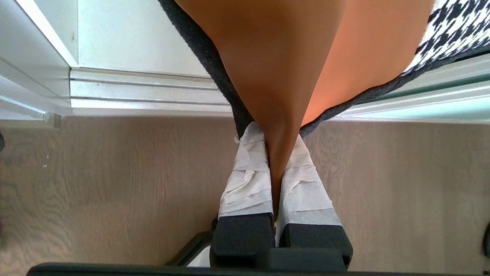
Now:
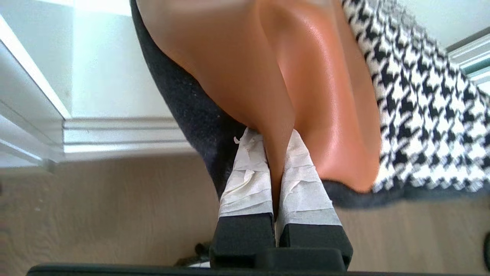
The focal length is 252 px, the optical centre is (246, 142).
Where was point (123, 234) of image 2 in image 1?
[135, 197]
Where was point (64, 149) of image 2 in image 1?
[70, 104]
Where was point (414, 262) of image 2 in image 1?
[418, 241]
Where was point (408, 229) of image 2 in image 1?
[418, 210]
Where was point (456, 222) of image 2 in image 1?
[466, 206]
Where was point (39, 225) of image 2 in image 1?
[47, 183]
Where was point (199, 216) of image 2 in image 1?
[214, 184]
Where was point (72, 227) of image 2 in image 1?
[82, 187]
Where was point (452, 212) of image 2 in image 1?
[465, 197]
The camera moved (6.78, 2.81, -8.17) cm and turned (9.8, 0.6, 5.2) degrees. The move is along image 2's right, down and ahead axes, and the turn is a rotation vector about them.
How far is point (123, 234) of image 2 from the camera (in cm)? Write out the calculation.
Same point in image 1: (135, 197)
Lens distortion: small
Corrected for the turn = (135, 197) rotated by (-9.8, -0.6, -5.2) degrees = (133, 256)
Parallax in y = 256 - 234 = 22 px
Pixels from centre = 256 - 142 = 114 px
Depth = (focal length * move down - pixels from centre * move ahead) / parallax = (252 * 2.81 - 114 * (-8.17)) / 22 = (708.12 - (-931.38)) / 22 = 1639.5 / 22 = 74.5 cm
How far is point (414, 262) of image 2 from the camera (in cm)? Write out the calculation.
Same point in image 1: (418, 241)
Lens distortion: small
Corrected for the turn = (418, 241) rotated by (-9.8, -0.6, -5.2) degrees = (439, 276)
Parallax in x = 439 - 414 = 25 px
Pixels from centre = 439 - 246 = 193 px
Depth = (focal length * move right - pixels from centre * move ahead) / parallax = (252 * 6.78 - 193 * (-8.17)) / 25 = (1708.56 - (-1576.81)) / 25 = 3285.37 / 25 = 131.4 cm
